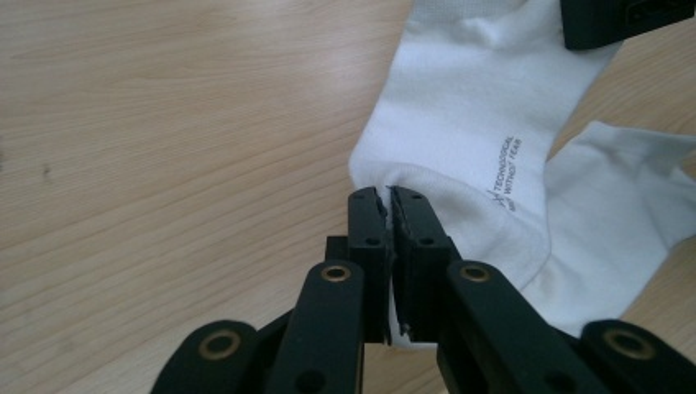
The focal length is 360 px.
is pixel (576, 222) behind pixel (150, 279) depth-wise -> yes
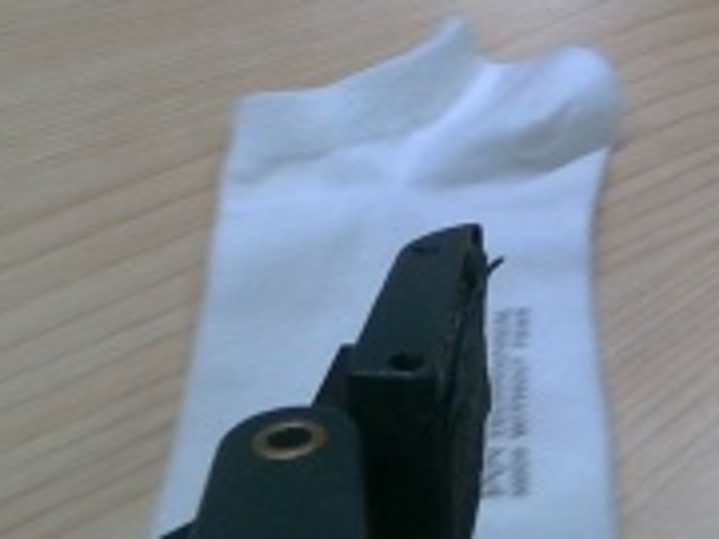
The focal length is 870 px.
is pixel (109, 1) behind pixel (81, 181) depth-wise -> yes
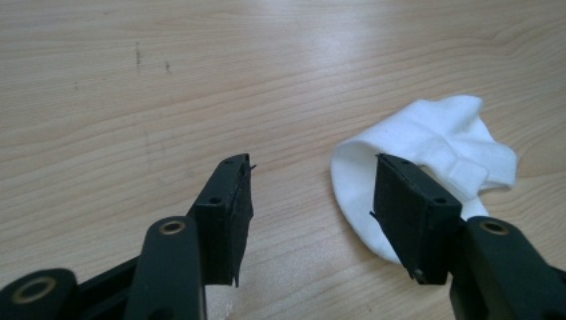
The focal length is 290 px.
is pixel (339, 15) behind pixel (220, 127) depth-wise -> yes
